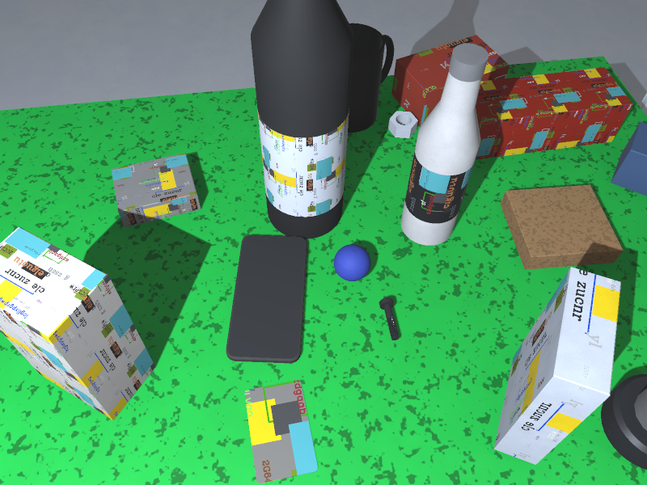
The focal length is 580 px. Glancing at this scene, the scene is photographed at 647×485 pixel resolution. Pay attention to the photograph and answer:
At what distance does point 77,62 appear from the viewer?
181.3 centimetres

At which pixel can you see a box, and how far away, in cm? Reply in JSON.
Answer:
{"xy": [560, 367], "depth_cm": 39.6}

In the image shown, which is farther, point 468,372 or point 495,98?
point 495,98

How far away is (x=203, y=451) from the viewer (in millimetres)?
517

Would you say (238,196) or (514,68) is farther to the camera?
(514,68)

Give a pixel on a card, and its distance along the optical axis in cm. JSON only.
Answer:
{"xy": [280, 432], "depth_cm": 52.7}

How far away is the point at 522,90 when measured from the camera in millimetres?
720

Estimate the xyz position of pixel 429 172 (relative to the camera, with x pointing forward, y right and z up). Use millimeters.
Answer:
(569, 103, 68)

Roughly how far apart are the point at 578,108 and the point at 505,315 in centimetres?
28.2

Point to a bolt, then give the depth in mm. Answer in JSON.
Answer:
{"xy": [390, 317], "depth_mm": 587}

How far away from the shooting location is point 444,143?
1.765ft

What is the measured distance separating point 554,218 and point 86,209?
1.755 feet

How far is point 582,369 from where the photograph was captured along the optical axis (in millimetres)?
395

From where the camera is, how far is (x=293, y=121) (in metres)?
0.52

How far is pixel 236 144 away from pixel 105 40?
138.5 centimetres

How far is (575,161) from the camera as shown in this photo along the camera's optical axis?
0.74 metres

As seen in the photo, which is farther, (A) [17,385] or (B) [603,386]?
(A) [17,385]

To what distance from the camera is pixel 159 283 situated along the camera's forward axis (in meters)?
0.62

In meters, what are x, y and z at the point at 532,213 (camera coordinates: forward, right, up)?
(0.653, 0.234, 0.032)

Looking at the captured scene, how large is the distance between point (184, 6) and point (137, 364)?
1772mm
